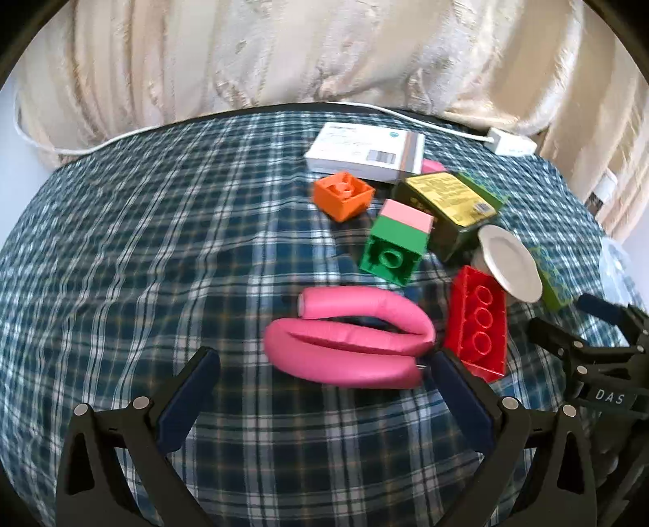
Input: Relative to the camera, is the surface at (333, 59) farther off than the surface at (290, 438)?
Output: yes
Input: Depth check: is the pink U-shaped soft tube at (348, 340) in front of the orange block at (343, 194) from the camera's point of view?
Output: yes
Input: Estimate depth: the surface at (411, 93). (in cm) Leave out the unit.
Output: 34.1
Input: Let me know the depth of the red brick at (478, 321). (in cm) Leave out the unit.
Output: 11.9
Input: Depth estimate for the surface at (177, 259), please. (in cm) Leave out the unit.
Output: 15.2
